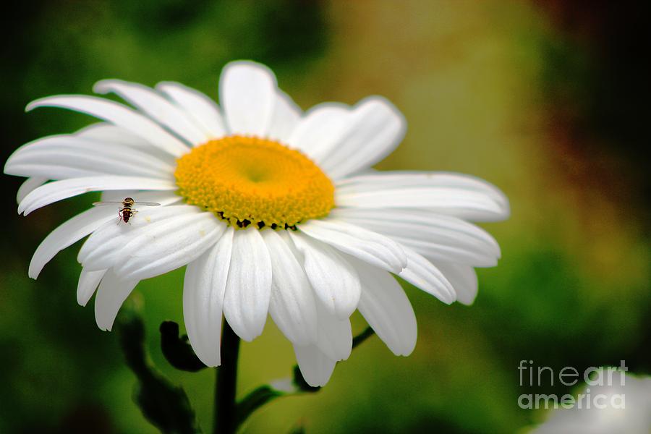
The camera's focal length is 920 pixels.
1. Now find how far the white daisy flower at (x=257, y=213) is from the point at (x=98, y=150). (in metres)
about 0.027 m
2. Tell me the distance from the camera to the flower disc florets. (in metres)
about 0.148 m
3. Distance, the white petal at (x=426, y=194) to the flower disc florets at (x=254, y=183)? (in metres)
about 0.030 m
4. depth of the white daisy flower at (x=257, y=213)
(in metres)
about 0.140 m
5. I'm wondering how far the point at (x=129, y=161) is from the green leaf at (x=178, y=349). (in metres)
about 0.033 m
6. How far does the green leaf at (x=178, y=349) lie from the point of view of this shot? (in metres)
about 0.133 m
7. Is the white petal at (x=426, y=194) out past 0.3 m from the camera? Reply YES or NO.
NO
